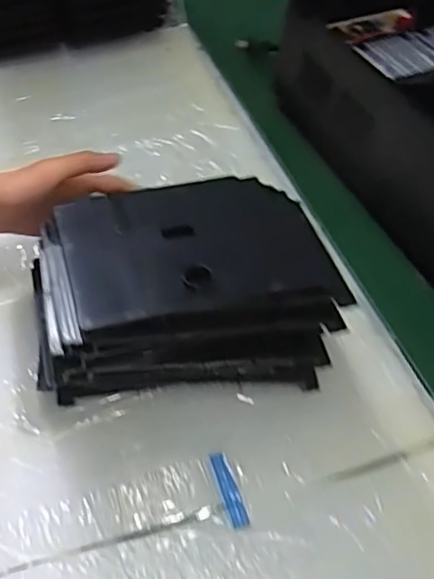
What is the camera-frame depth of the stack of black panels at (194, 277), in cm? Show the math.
Edges: (35, 295), (353, 295)
Physical span across the line of sight ≈ 23.9 cm
Span in the image = 353 - 35 = 318 px
Focal length ≈ 600 px
Depth = focal length × physical span / span in the image = 600 × 23.9 / 318 = 45.1 cm
